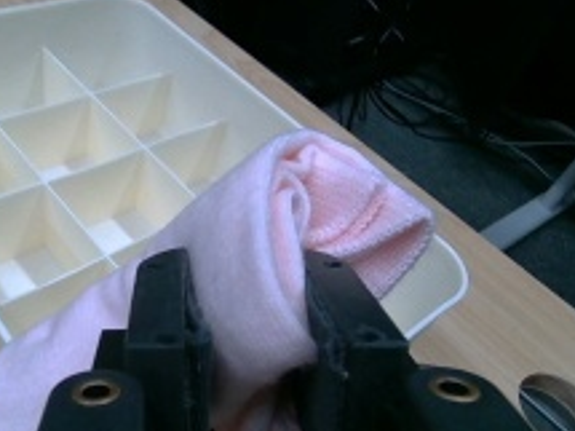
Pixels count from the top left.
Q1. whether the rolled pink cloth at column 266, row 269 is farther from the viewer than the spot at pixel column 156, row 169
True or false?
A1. False

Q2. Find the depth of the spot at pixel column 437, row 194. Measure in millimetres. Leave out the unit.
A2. 1559

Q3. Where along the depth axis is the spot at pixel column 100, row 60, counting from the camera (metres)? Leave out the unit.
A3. 0.394

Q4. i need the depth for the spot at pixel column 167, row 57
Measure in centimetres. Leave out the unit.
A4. 38.0

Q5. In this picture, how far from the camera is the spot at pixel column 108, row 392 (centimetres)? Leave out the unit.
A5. 6.4

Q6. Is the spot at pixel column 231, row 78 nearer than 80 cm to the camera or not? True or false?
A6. True

